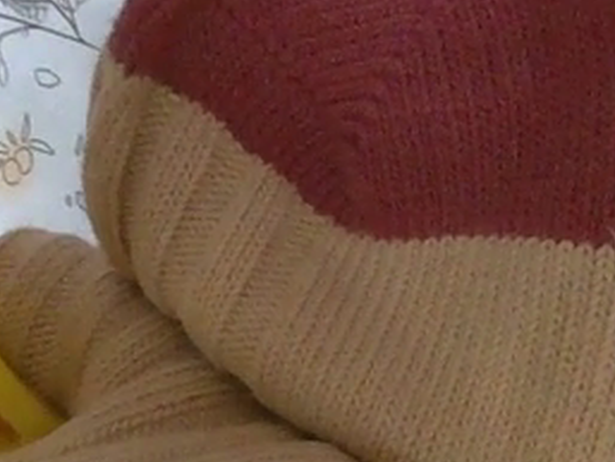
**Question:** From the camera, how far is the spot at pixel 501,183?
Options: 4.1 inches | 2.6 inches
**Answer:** 4.1 inches

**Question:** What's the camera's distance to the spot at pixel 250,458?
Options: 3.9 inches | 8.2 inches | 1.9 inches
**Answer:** 3.9 inches

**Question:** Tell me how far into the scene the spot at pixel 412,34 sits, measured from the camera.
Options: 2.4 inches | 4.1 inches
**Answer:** 4.1 inches

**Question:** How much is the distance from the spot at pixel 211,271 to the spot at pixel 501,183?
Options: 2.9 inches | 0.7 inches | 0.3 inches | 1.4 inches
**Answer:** 1.4 inches

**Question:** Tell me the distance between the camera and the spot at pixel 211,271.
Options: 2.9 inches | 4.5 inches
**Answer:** 4.5 inches

